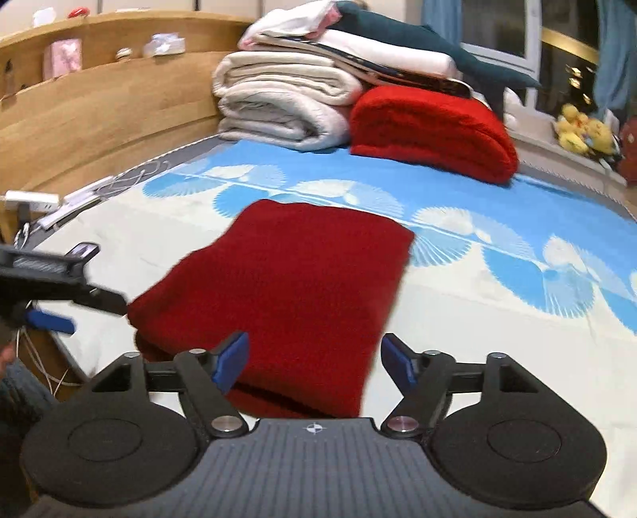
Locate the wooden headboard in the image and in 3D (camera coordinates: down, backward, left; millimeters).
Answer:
[100, 100], at (-526, -631, 677)

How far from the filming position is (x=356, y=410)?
8.87 inches

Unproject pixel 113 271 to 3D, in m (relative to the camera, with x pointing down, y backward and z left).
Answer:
(0.005, -0.418, 0.343)

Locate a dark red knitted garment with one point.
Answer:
[287,279]

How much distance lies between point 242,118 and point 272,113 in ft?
0.483

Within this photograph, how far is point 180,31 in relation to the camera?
776 millimetres

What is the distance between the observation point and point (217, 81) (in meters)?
1.002

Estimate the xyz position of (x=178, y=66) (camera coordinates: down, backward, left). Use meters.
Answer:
(-0.758, -0.837, 0.517)

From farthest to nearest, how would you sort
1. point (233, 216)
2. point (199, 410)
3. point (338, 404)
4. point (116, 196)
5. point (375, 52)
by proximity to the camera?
point (375, 52) > point (116, 196) > point (233, 216) > point (338, 404) > point (199, 410)

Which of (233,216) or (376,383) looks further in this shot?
(233,216)

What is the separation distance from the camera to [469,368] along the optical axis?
82 mm

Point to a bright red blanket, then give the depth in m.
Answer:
(430, 128), 0.767 m

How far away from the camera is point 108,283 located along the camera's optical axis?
1.293 feet

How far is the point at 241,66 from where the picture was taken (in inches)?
37.42

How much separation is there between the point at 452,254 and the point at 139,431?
0.504 metres

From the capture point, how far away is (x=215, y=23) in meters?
0.886

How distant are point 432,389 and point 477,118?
0.893 metres

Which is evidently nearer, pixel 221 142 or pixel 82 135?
pixel 82 135

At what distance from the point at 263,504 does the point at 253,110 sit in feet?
3.773

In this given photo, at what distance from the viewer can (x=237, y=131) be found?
105.7 centimetres
